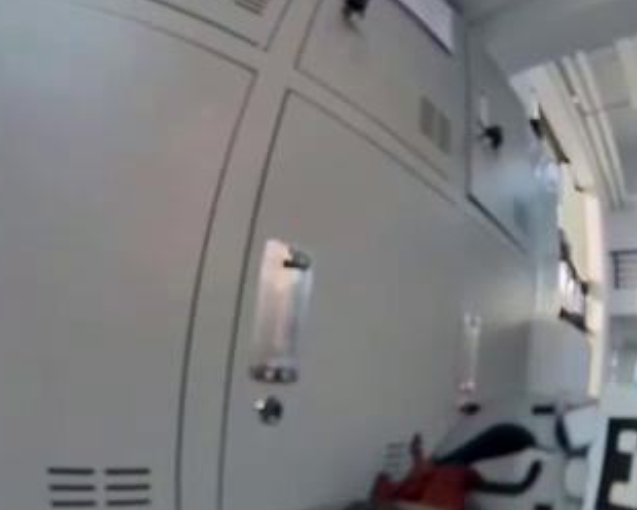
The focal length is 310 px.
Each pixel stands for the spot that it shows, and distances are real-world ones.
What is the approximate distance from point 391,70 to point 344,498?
49.8cm

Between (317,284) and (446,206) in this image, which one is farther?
(446,206)

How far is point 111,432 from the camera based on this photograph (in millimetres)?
160

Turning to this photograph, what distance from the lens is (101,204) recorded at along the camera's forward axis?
19.1 centimetres

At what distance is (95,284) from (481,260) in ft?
1.530

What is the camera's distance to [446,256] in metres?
0.385

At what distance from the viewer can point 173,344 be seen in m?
0.196

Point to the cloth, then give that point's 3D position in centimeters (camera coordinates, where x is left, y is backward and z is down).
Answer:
[428, 480], at (-7.2, -16.2, 15.0)

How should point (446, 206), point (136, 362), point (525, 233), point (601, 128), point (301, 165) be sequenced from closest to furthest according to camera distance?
point (136, 362) → point (301, 165) → point (446, 206) → point (525, 233) → point (601, 128)

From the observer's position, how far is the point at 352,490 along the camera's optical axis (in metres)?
0.239

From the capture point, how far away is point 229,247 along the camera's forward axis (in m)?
0.232

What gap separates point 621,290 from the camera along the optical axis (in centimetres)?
412.2

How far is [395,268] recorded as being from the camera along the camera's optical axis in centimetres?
32.5

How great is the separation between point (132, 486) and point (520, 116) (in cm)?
95.8

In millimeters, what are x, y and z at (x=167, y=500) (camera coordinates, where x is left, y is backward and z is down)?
(112, -162, 158)

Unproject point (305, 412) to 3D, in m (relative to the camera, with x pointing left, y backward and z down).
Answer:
(0.014, -0.234, 0.128)

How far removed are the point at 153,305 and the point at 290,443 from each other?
14.9 cm

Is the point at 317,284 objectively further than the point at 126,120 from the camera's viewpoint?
Yes
